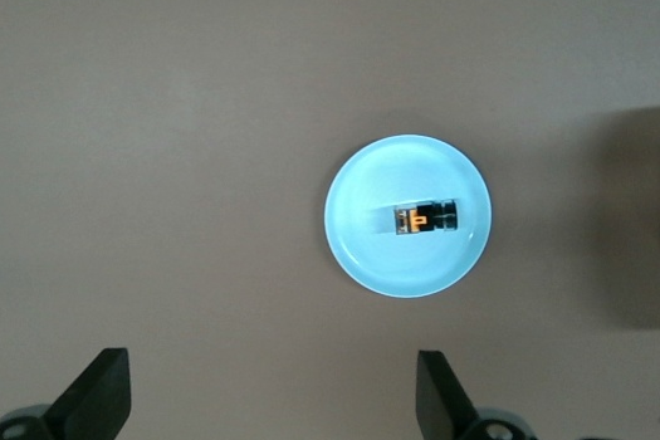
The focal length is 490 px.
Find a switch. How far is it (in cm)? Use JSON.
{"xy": [426, 220], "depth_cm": 52.7}
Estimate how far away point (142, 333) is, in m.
0.599
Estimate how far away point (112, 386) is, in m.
0.137
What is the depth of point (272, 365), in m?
0.595
